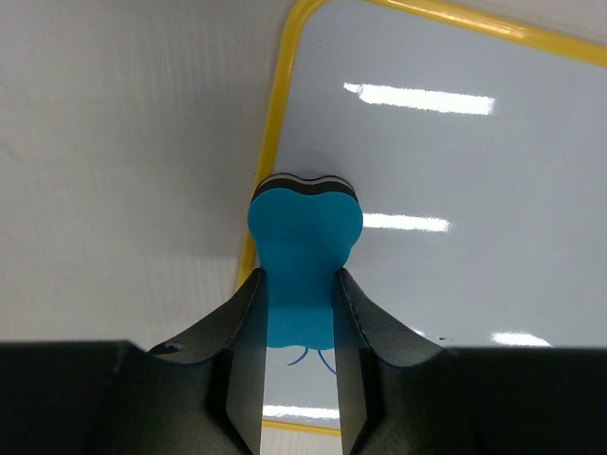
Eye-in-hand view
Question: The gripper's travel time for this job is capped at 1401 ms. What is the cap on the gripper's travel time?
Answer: 1401 ms

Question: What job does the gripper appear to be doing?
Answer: Wiping a whiteboard

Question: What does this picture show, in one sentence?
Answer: A black gripper is holding a blue eraser at a yellow-framed whiteboard that has some blue marks on it.

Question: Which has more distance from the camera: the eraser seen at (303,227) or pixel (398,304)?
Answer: pixel (398,304)

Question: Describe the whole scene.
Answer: A dark two-fingered gripper holds a blue eraser with a dark underside over a whiteboard with a yellow frame. The board lies on a pale surface and shows bright streaks of reflected light. A few thin blue marker lines are visible on the board near the gripper.

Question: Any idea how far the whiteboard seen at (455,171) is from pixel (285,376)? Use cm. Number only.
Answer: 13.1

